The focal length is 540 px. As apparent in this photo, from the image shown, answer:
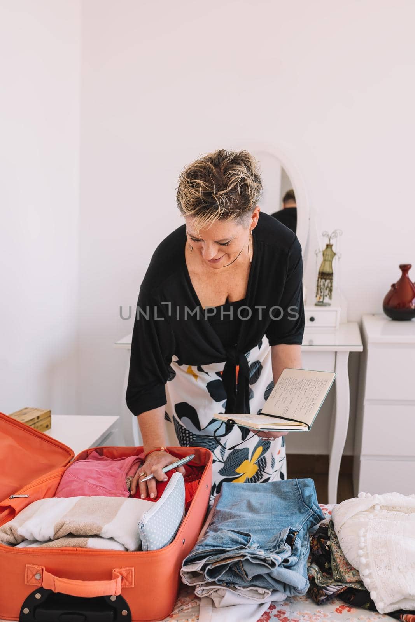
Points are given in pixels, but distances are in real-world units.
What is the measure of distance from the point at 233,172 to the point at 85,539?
0.76 m

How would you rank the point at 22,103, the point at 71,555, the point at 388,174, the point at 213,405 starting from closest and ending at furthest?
1. the point at 71,555
2. the point at 213,405
3. the point at 22,103
4. the point at 388,174

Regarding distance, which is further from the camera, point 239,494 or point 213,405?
point 213,405

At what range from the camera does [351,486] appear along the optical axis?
2.77 metres

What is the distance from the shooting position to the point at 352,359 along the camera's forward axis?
9.18 feet

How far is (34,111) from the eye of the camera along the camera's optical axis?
235 centimetres

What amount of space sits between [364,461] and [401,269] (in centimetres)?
91

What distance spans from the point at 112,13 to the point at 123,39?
0.14 metres

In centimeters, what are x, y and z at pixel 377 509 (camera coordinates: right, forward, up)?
(31, 99, -36)

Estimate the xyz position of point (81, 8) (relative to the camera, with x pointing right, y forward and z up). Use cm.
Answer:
(-64, 276, 154)

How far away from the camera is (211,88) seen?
2.73 meters

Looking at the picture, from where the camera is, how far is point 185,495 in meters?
1.04

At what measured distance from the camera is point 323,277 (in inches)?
105

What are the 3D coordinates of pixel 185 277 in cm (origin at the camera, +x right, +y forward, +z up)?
(-6, 142, 9)

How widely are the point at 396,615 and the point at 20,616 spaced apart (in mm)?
577

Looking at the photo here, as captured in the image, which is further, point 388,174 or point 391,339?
point 388,174

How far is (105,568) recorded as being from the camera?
83cm

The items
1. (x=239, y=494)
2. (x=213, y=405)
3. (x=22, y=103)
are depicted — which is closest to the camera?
(x=239, y=494)

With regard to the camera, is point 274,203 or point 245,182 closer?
point 245,182

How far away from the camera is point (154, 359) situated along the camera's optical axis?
4.64 feet

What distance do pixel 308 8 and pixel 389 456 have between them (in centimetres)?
212

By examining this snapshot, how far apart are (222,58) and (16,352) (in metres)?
1.73

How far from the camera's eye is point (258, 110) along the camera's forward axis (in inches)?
106
